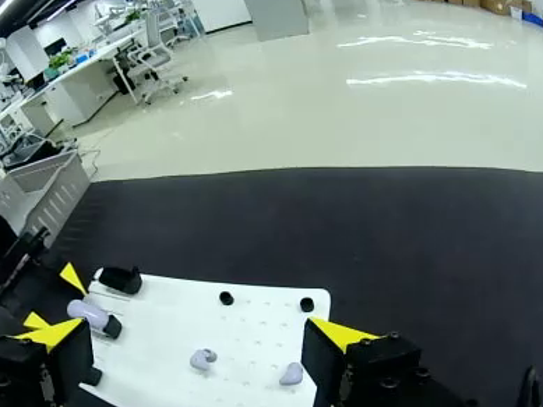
Tell me the distance from the viewpoint to the earbuds @ (203, 358). Around 0.8 feet.
What's the depth of the surface at (115, 80) in this frame? Around 11.8 feet.
ok so the surface at (422, 42) and the surface at (64, 134), which one is further away from the camera in this shot The surface at (64, 134).
Estimate depth: the surface at (323, 204). Around 1.2 feet.
depth from camera for the surface at (46, 350) Around 0.2 feet.
